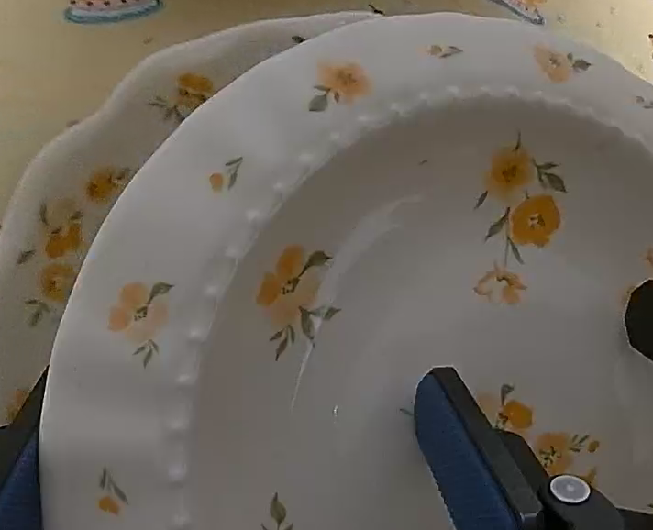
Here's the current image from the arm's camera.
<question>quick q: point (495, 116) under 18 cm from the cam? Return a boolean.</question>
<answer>True</answer>
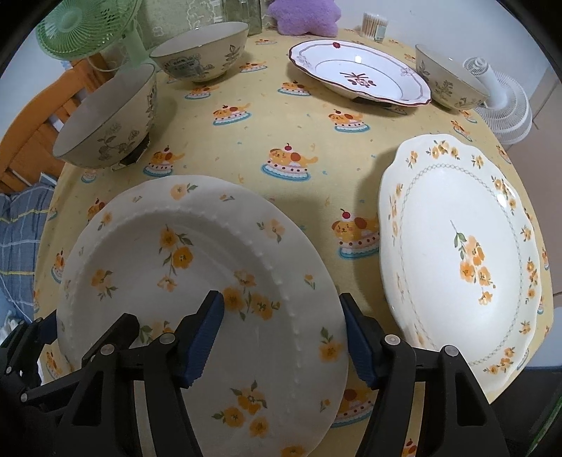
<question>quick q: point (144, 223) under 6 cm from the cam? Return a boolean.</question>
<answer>False</answer>
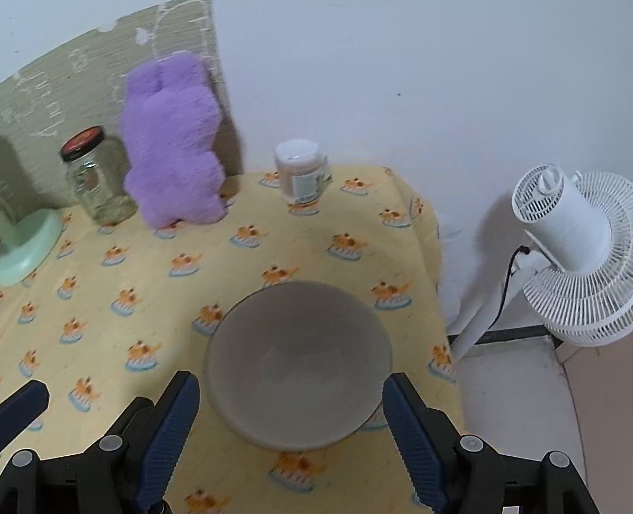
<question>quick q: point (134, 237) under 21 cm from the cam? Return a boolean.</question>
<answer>False</answer>
